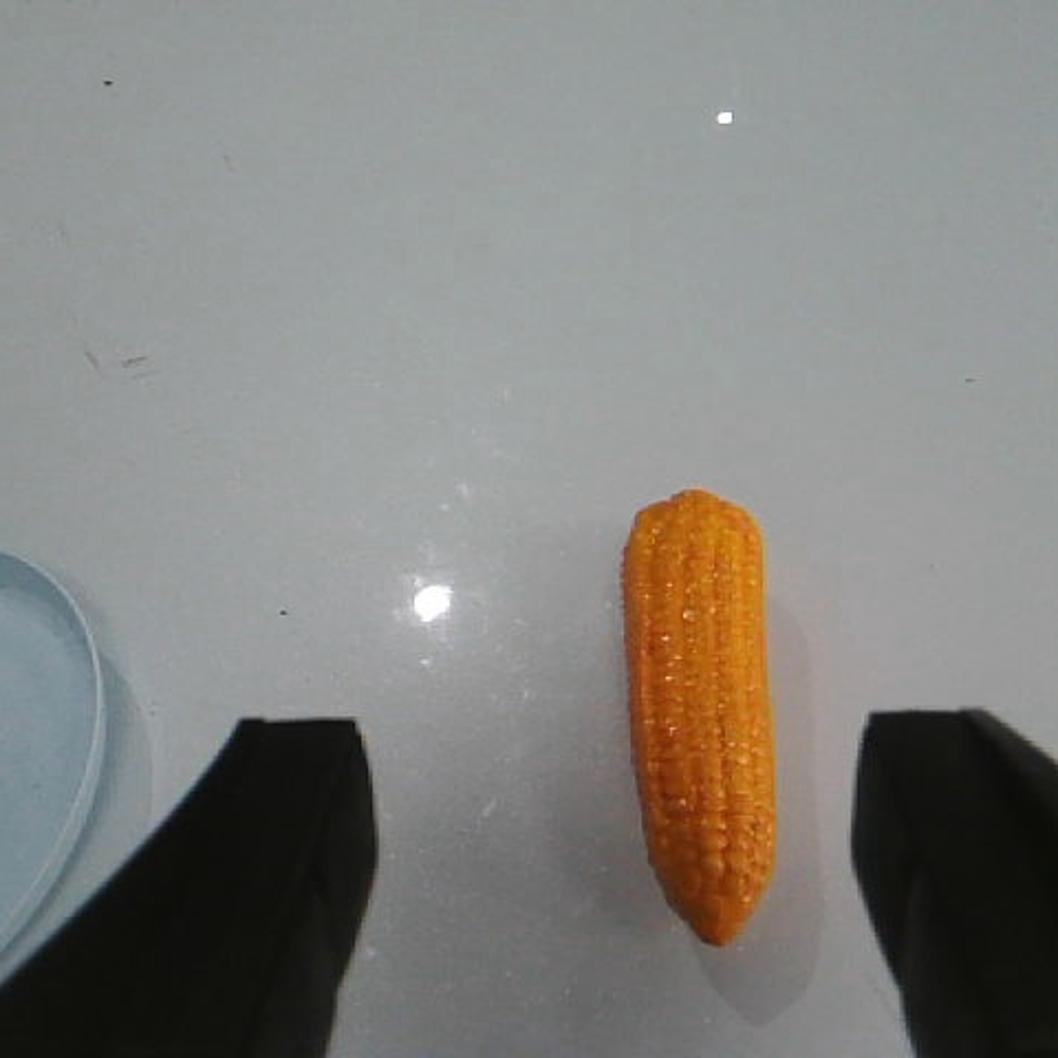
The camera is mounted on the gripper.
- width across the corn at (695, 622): 4.0 centimeters
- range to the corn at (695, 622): 32.5 centimeters
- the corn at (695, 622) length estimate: 13.6 centimeters
